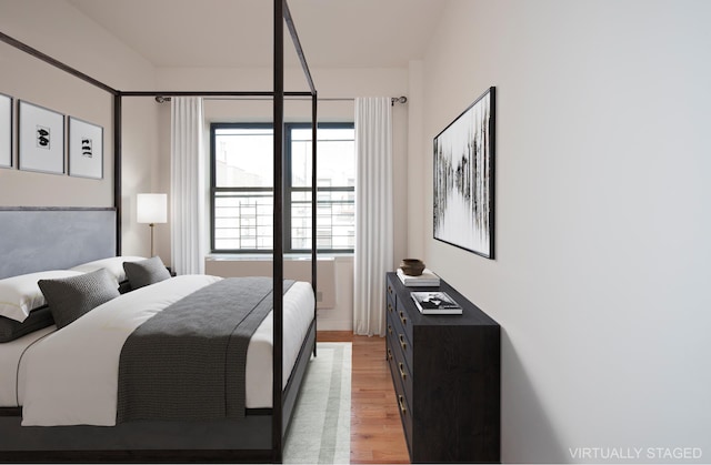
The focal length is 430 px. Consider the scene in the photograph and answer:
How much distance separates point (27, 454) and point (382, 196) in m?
3.31

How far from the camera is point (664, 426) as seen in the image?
3.29ft

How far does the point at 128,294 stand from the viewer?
8.31 ft

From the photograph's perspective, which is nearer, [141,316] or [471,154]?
[141,316]

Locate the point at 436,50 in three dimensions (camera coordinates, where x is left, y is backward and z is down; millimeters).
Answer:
(-681, -3615, -1541)

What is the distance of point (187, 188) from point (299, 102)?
1.44 metres

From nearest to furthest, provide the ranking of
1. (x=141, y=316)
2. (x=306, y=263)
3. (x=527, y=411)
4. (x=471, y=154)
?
(x=527, y=411)
(x=141, y=316)
(x=471, y=154)
(x=306, y=263)

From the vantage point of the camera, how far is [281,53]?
185 centimetres

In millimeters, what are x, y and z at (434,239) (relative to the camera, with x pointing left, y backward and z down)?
(-680, -3660, 57)

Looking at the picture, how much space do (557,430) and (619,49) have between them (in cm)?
124

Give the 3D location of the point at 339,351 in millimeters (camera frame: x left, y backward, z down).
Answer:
(145, -3838, 1067)

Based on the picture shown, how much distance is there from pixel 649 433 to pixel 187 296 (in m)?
2.39

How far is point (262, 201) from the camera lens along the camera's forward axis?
15.6 ft

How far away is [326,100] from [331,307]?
2.18 meters

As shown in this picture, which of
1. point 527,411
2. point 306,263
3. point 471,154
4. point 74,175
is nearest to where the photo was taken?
point 527,411

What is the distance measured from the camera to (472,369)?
201 cm

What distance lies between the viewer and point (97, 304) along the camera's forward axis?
7.70 feet

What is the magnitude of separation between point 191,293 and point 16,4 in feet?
6.85

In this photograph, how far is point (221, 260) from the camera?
4441mm

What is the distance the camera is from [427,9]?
10.7ft

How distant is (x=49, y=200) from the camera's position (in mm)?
2922

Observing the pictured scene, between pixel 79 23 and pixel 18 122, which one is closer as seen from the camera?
pixel 18 122

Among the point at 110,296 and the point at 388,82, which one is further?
the point at 388,82
